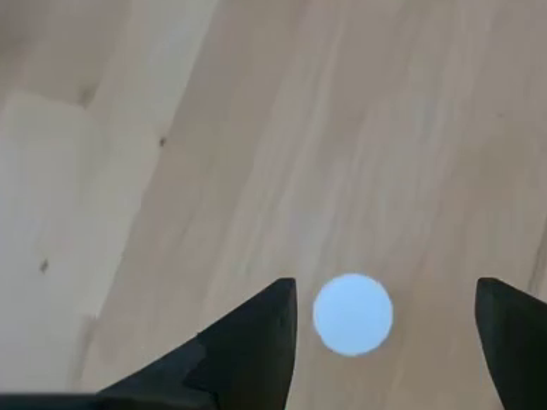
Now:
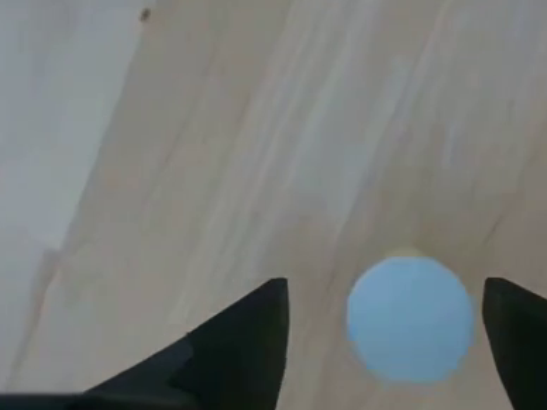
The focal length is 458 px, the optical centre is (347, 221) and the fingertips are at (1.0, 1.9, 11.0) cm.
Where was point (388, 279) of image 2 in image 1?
[343, 297]
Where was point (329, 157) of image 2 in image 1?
[297, 229]
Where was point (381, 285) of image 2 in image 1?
[339, 301]
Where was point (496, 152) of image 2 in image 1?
[414, 209]
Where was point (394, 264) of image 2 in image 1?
[341, 283]
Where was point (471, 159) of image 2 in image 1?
[398, 216]
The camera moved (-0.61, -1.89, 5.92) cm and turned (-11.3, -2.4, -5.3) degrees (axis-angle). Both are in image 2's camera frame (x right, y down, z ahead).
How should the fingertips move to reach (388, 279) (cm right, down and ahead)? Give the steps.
In image 1: (343, 297)
Lens distortion: small
With the camera's turn undone = (343, 297) rotated by (11.3, 2.4, 5.3) degrees = (359, 206)
Shift in y = 206 - 279 = -73 px
Pixels from centre = 206 - 221 = -15 px
Depth = (focal length × move down - pixels from centre × move ahead) / shift = (458 × (-1.89) - (-15) × 5.92) / (-73) = (-865.62 - (-88.8)) / (-73) = -776.82 / (-73) = 10.6 cm
Right of the camera = (x - centre x) × depth / focal length = (388 - 347) × 10.6 / 458 = 0.9 cm
Down from the camera = (y - centre y) × depth / focal length = (279 - 221) × 10.6 / 458 = 1.3 cm
Offset = (right, down, depth) - fingertips = (0.9, 1.3, 10.6) - (1.0, 1.9, 11.0) = (-0.1, -0.6, -0.4) cm
Between the fingers? yes
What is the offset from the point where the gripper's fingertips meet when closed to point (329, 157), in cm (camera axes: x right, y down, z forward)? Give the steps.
In image 1: (297, 229)
Lens distortion: small
With the camera's turn undone = (297, 229) rotated by (11.3, 2.4, 5.3) degrees = (319, 134)
Shift in y = 134 - 157 = -23 px
Pixels from centre = 134 - 221 = -87 px
Depth = (focal length × move down - pixels from centre × move ahead) / shift = (458 × (-1.89) - (-87) × 5.92) / (-23) = (-865.62 - (-515.04)) / (-23) = -350.58 / (-23) = 15.2 cm
Right of the camera = (x - centre x) × depth / focal length = (329 - 347) × 15.2 / 458 = -0.6 cm
Down from the camera = (y - centre y) × depth / focal length = (157 - 221) × 15.2 / 458 = -2.1 cm
Offset = (right, down, depth) - fingertips = (-0.6, -2.1, 15.2) - (1.0, 1.9, 11.0) = (-1.6, -4.0, 4.2) cm
Between the fingers? no
